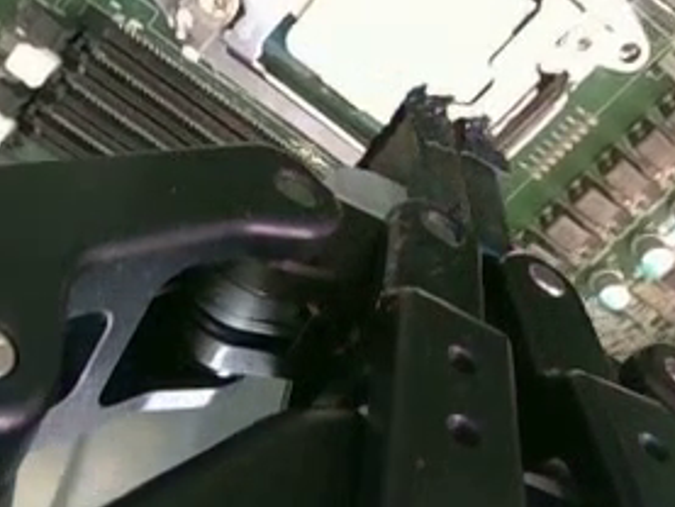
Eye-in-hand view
### Which one is deeper in the image, point <512, 281> or point <79, 332>?
Point <512, 281>.

### What is the Euclidean distance between point <79, 332> and point <181, 20> in centimetres? Round it.
14 centimetres.

### Guess how far point <232, 478> is from the lens. Report lengths in centimetres. Round it.
8 centimetres.

